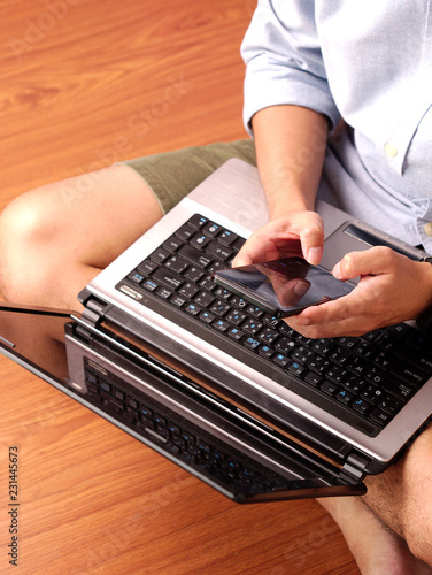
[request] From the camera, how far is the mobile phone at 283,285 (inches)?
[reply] Depth: 41.4 in.
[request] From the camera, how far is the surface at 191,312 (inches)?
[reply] Depth: 44.5 in.
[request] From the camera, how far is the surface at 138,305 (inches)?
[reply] Depth: 44.8 in.
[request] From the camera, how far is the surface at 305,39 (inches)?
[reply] Depth: 50.1 in.
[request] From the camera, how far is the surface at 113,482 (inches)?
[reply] Depth: 53.8 in.
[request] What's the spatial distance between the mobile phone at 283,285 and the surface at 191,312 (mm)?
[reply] They're about 124 mm apart.
